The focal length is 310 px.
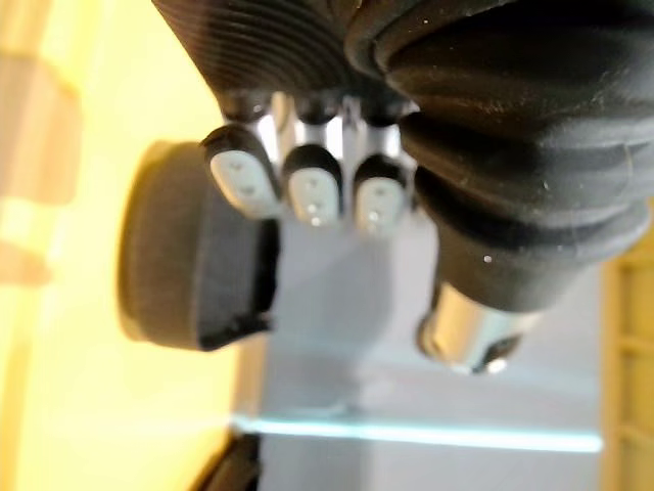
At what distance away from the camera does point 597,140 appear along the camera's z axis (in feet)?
0.15

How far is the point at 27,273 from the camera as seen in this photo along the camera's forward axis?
0.375ft

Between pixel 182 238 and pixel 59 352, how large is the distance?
0.07 meters

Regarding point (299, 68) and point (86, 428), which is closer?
point (299, 68)

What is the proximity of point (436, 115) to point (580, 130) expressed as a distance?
0.02 meters

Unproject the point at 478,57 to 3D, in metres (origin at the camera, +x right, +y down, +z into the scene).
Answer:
(0.021, -0.029, 0.046)

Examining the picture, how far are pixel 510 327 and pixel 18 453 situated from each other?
0.582ft

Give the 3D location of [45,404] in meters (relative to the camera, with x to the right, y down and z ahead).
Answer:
(-0.120, 0.062, 0.126)

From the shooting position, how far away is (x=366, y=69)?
0.07 metres

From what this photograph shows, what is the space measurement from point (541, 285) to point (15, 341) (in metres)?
0.17

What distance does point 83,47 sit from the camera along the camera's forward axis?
0.414ft

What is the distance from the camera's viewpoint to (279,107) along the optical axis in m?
0.09

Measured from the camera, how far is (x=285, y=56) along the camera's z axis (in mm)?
75

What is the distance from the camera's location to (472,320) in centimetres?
7.7

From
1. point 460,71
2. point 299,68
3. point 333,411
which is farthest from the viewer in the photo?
point 333,411

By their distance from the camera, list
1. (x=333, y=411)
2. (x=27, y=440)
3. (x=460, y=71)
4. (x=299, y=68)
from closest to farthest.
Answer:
(x=460, y=71), (x=299, y=68), (x=27, y=440), (x=333, y=411)

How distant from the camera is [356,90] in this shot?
0.279 ft

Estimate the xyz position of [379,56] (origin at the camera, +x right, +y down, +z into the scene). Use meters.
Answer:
(0.008, -0.039, 0.061)

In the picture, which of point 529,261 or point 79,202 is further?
point 79,202

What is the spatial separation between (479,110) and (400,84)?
19 millimetres

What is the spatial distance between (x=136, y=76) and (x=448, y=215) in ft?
0.60

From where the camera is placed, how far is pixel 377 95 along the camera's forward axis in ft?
0.28

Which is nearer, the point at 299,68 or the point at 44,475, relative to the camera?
the point at 299,68
